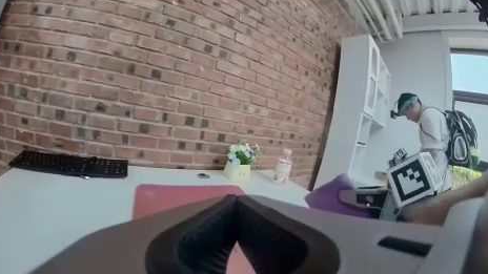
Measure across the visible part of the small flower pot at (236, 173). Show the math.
True size ≈ 12.6 cm
Edges: (224, 171), (250, 175)
Size in the image = √((250 − 224)² + (175 − 171)²) = 26 px
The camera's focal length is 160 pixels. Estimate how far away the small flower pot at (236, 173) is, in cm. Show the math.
Distance = focal length × true size ÷ size in the image = 160 × 12.6 ÷ 26 = 77.5 cm
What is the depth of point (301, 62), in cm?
103.8
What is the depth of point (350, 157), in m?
1.040
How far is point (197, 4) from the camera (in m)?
0.643
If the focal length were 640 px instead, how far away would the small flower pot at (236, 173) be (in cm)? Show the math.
Distance = focal length × true size ÷ size in the image = 640 × 12.6 ÷ 26 = 310.2 cm
